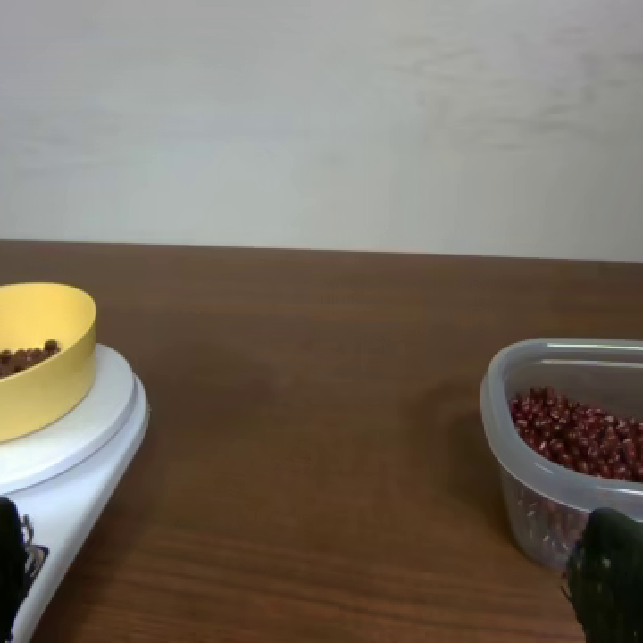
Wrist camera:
<question>How far must I push the gripper forward so the fingertips line up with the bowl at [15, 315]?
1: 0.135 m
2: 0.274 m</question>
<answer>2: 0.274 m</answer>
<question>you're the gripper. is the scale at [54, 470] less than 0.6 m from your fingertips?
1: No
2: Yes</question>
<answer>2: Yes</answer>
<question>The bowl at [15, 315] right of the gripper?
1: No
2: Yes</question>
<answer>1: No</answer>
